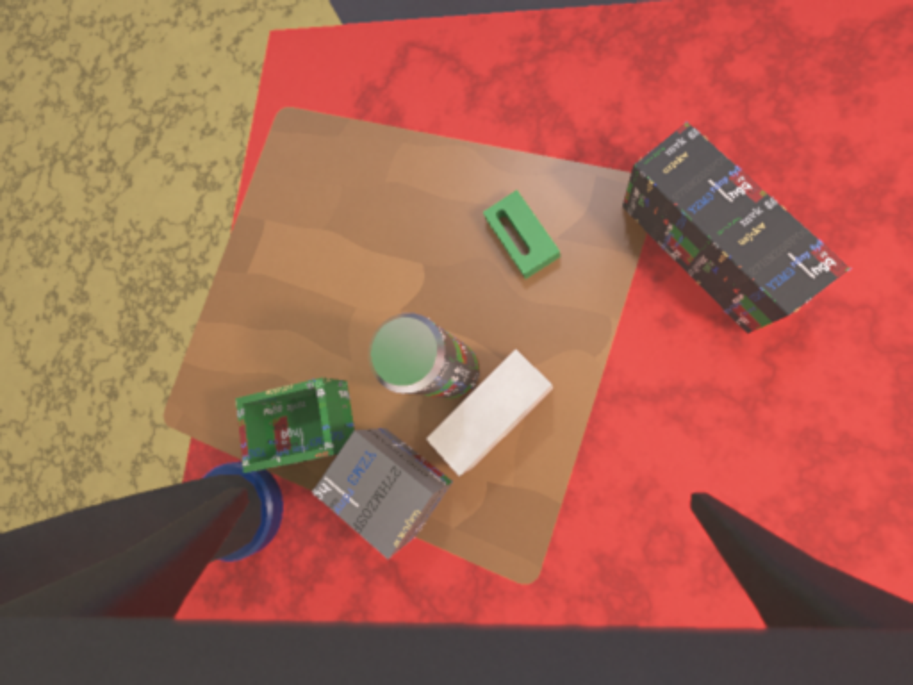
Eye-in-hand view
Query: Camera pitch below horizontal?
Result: about 74°
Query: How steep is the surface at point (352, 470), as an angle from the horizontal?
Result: about 0°
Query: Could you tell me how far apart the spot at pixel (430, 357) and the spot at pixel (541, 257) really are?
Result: about 17 cm
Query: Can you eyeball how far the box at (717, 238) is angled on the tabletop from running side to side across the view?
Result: about 53°
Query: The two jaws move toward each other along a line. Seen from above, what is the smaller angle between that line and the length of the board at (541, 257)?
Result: about 59°
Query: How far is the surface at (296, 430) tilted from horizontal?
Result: about 0°
